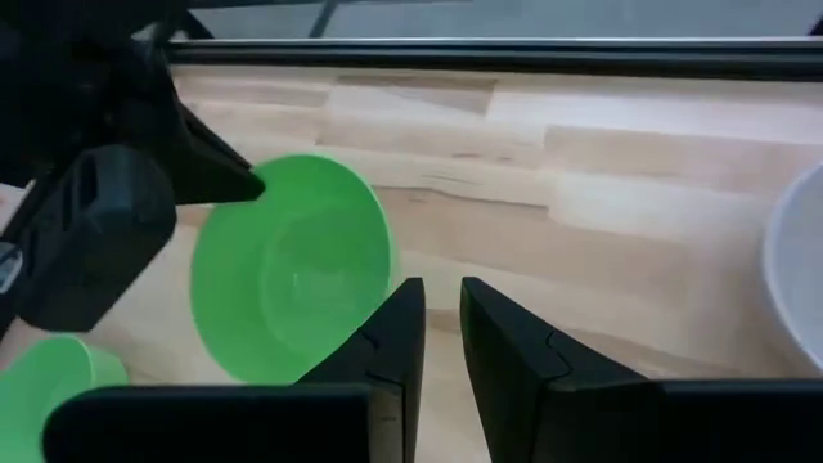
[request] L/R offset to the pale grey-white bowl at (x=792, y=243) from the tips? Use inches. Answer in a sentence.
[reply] Lining my fingers up with the pale grey-white bowl at (x=792, y=243) takes a sideways move of 7.3 in right.
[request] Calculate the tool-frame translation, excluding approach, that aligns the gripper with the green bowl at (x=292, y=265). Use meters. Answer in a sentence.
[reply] The alignment correction needed for the green bowl at (x=292, y=265) in the gripper frame is 0.084 m left and 0.058 m down.
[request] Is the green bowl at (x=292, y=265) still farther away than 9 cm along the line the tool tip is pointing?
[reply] Yes.
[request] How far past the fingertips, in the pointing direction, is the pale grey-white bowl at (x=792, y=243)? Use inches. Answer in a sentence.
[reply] For the fingertips to be even with the pale grey-white bowl at (x=792, y=243), the arm must advance 4.0 in.
